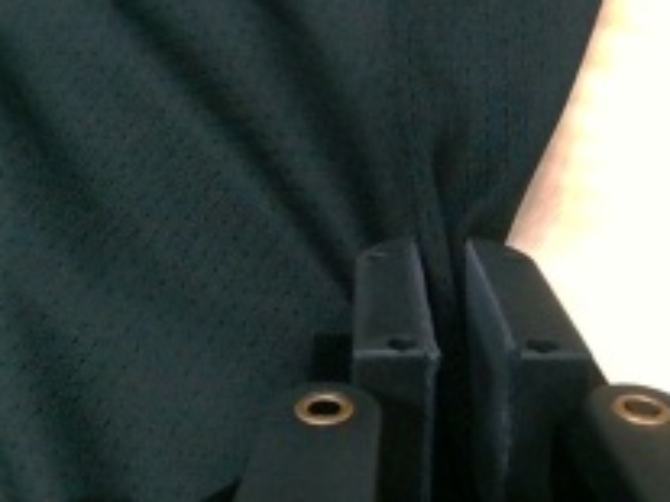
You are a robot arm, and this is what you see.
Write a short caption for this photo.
A robot gripper closes around a fold of dark, textured fabric beside a bright surface.
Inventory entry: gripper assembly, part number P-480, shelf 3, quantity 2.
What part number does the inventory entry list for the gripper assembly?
The inventory entry lists the part number as P-480.
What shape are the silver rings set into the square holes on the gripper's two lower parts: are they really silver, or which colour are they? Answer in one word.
Gold
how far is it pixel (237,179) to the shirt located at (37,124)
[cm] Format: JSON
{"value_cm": 4.2}
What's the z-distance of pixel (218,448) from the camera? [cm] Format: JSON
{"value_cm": 10.2}
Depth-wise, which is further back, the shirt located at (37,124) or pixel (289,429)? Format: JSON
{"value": "shirt located at (37,124)"}
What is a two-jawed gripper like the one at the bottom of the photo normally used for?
It is normally used for grasping, holding and moving objects.
